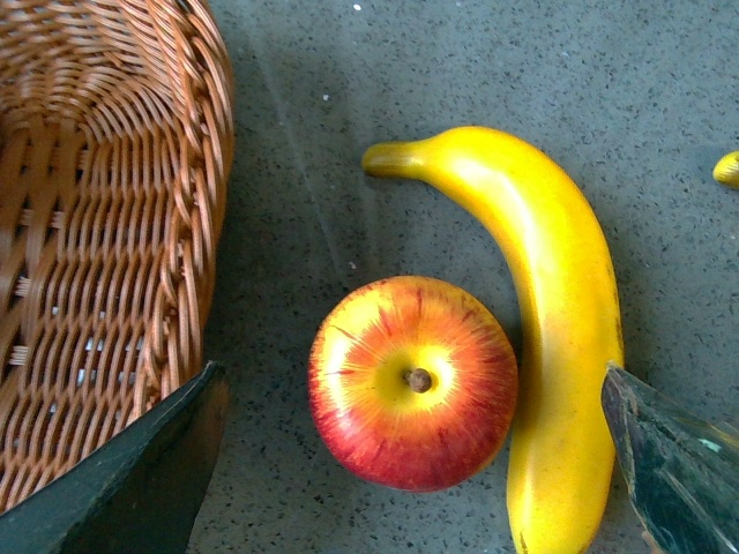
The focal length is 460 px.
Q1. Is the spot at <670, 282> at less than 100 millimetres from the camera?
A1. Nope

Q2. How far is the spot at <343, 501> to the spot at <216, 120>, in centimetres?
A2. 15.5 centimetres

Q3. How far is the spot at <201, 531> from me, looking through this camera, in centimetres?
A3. 19.0 centimetres

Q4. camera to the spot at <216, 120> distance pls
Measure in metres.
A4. 0.153 metres

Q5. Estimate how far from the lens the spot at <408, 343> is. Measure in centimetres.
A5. 14.4 centimetres

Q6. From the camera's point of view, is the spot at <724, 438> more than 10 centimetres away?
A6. Nope

